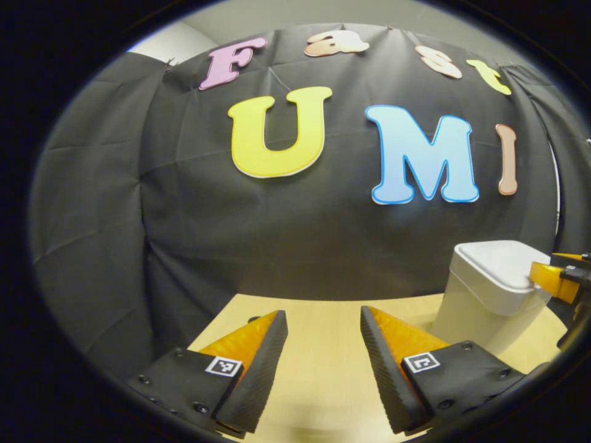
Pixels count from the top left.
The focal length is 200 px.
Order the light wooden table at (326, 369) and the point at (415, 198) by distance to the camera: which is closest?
Pretty sure it's the light wooden table at (326, 369).

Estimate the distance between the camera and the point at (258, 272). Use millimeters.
Roughly 640 mm.

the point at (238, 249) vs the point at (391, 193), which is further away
The more distant is the point at (238, 249).

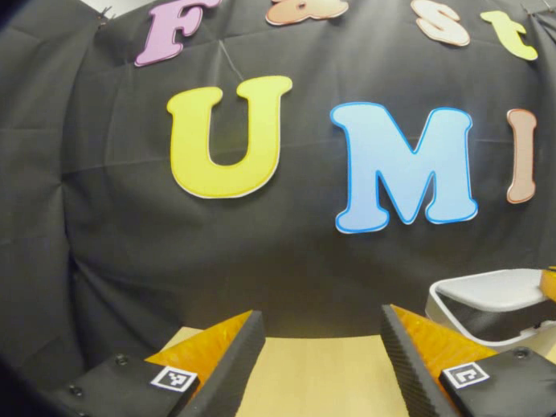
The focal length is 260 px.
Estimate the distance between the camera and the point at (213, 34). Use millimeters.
Roughly 603 mm.

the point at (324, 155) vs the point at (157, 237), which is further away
The more distant is the point at (157, 237).

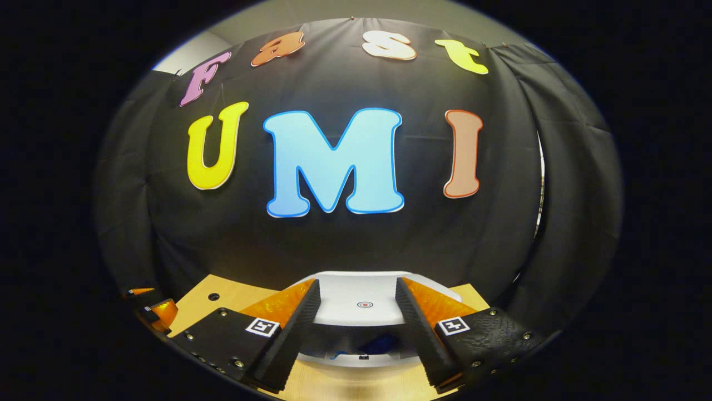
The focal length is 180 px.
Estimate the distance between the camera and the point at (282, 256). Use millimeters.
Roughly 486 mm.

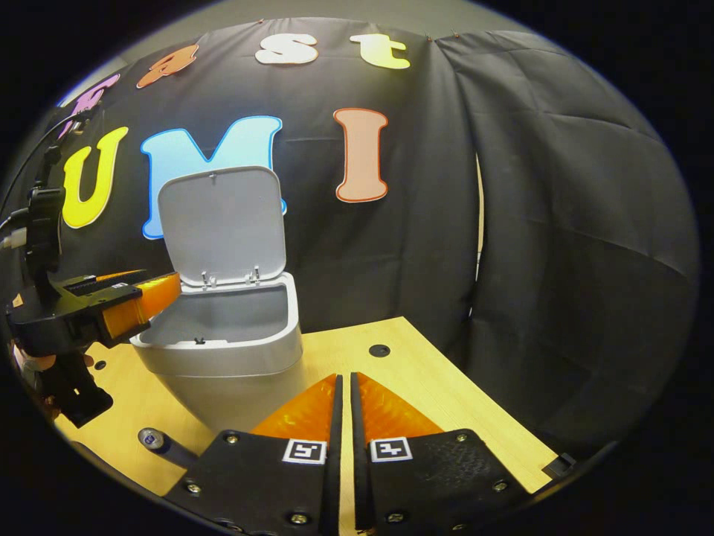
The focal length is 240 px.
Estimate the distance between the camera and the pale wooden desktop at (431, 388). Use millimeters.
Roughly 417 mm.

